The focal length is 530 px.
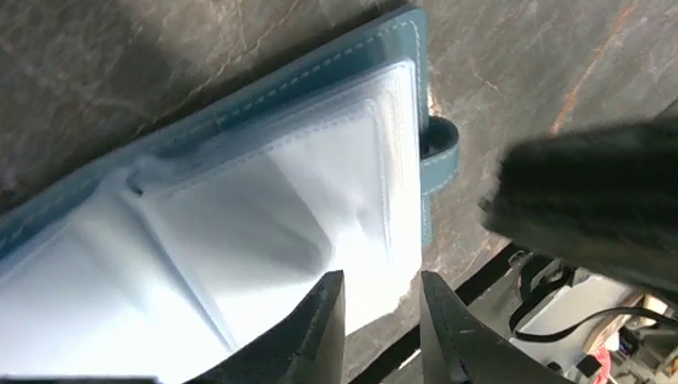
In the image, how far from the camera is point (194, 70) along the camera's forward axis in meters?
0.113

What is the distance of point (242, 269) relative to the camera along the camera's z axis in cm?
14.2

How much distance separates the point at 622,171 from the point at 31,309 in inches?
4.65

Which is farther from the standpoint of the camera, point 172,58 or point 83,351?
point 83,351

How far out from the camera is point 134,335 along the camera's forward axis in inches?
5.47

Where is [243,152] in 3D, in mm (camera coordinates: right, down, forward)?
(-21, -8, 119)

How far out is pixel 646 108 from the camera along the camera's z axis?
10.99 inches

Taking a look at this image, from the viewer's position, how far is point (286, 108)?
0.407 feet

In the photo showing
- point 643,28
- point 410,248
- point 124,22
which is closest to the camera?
point 124,22

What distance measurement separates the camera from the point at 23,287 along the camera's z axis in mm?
115

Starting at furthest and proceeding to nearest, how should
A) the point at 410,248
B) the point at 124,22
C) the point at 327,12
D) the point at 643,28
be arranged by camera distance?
the point at 643,28 > the point at 410,248 > the point at 327,12 > the point at 124,22

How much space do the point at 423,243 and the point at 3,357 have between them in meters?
0.146

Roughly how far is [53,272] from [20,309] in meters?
0.010

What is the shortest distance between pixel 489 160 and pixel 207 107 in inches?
4.98

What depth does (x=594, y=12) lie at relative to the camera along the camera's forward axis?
18.7 cm

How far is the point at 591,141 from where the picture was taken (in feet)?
0.206

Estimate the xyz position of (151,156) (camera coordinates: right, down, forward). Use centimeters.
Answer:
(-3.9, -0.7, 11.6)

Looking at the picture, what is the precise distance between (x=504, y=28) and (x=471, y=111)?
3.0 cm

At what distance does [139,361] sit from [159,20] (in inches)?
3.51

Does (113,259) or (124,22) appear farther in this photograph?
(113,259)

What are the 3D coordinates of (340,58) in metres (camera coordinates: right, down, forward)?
(0.001, -0.031, 0.126)

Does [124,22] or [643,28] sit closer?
[124,22]

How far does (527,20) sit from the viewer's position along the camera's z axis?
0.549ft
